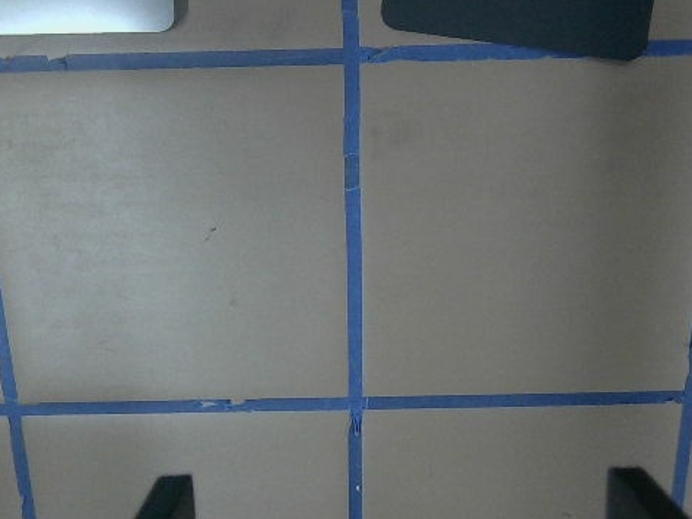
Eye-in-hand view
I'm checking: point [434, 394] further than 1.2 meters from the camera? no
